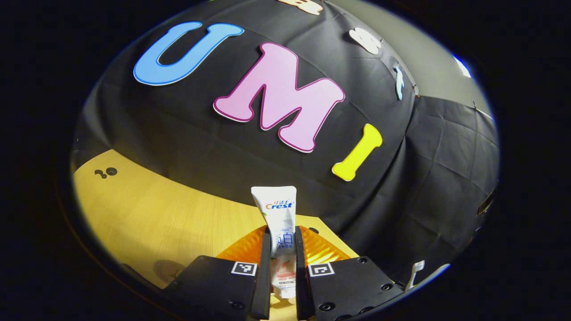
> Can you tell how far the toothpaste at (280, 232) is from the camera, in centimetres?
~11.9cm
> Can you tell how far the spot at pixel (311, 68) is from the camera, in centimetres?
~36.1cm
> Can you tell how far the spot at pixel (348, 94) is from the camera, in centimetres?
~43.8cm
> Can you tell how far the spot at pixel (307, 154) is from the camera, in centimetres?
~50.3cm
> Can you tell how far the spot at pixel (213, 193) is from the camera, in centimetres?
~47.7cm
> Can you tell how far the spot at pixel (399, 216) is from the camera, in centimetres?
~58.1cm
